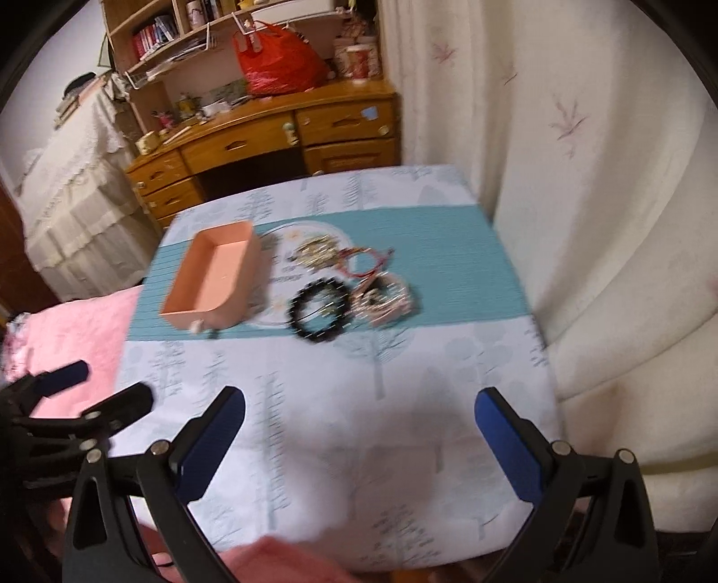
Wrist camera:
From the camera, how far is the surface at [144, 322]? [inches] A rough figure will do. Spell it out. Answer: Fifteen inches.
From the camera, how far is the wooden desk seen at [269, 139]? [inches] A rough figure will do. Spell it out. Answer: Thirty-two inches.
From the camera, how far is the white curtain seen at [584, 224]? [inches] A rough figure will do. Spell it out. Answer: Eight inches.
